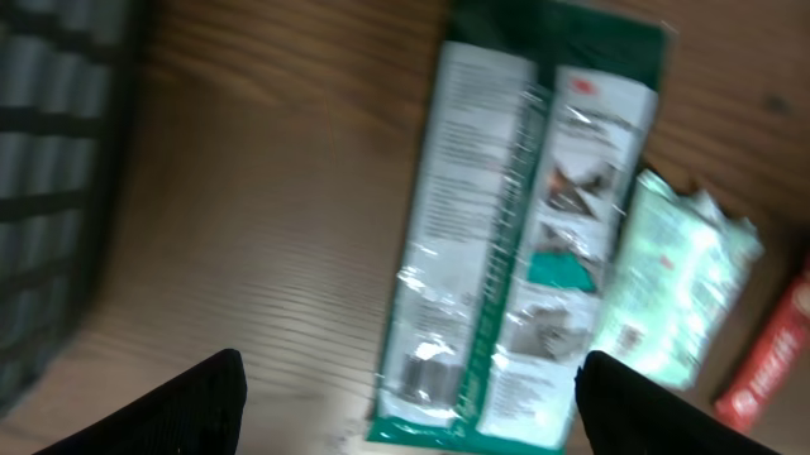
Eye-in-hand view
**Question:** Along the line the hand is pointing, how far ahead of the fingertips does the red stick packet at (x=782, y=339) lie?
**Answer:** 151 millimeters more.

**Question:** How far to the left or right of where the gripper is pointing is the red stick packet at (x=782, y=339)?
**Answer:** Should be 262 millimeters right.

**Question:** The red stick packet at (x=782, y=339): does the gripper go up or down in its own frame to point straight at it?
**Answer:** You'd move down.

